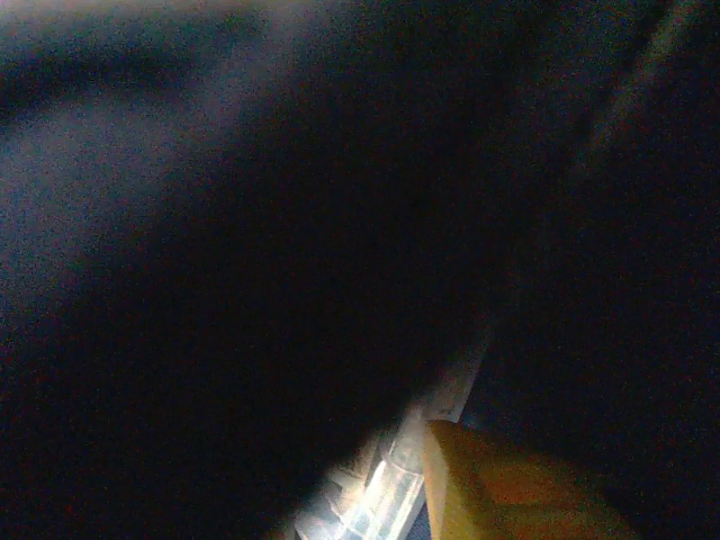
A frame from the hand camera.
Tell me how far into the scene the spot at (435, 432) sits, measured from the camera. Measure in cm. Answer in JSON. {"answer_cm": 8.3}
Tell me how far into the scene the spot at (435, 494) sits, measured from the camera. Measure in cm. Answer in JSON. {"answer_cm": 7.8}
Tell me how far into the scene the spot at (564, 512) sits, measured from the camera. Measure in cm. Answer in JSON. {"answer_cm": 6.0}
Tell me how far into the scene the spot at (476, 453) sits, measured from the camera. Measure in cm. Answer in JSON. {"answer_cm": 7.5}
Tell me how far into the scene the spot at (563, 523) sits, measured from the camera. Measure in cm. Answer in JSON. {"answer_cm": 5.9}
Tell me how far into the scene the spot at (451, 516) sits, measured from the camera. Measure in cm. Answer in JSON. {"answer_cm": 6.7}
